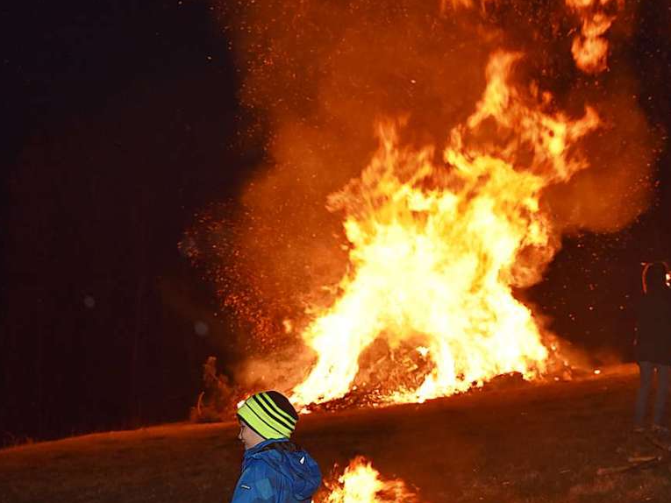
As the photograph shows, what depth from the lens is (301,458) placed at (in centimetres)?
415

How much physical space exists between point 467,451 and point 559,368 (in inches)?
343

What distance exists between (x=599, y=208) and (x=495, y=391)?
1601 cm

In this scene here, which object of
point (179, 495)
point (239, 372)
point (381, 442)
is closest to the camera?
point (179, 495)

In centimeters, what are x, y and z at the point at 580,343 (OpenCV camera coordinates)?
(1050, 397, 4019)

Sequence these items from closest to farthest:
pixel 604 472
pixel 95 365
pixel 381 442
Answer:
pixel 604 472 → pixel 381 442 → pixel 95 365

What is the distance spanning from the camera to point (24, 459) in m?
15.4

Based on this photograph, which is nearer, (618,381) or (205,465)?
(205,465)

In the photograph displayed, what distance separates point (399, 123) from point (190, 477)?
12984 millimetres

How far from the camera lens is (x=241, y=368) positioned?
34312mm

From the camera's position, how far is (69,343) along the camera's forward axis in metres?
45.8

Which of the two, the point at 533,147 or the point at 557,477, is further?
the point at 533,147

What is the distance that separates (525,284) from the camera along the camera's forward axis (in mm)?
22363

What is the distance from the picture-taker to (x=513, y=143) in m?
21.8

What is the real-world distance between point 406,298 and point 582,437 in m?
9.59

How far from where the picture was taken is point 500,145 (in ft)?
71.1

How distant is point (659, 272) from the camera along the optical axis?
11.1 meters

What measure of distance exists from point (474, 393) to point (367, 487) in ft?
26.5

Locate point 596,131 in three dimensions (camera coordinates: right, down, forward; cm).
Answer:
(665, -305, 2402)

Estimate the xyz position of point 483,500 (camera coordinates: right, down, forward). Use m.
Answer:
(1.54, 2.59, 9.70)

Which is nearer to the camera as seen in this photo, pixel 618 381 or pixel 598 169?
pixel 618 381

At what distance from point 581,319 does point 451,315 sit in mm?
22421

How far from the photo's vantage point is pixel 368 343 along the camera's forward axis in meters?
20.5
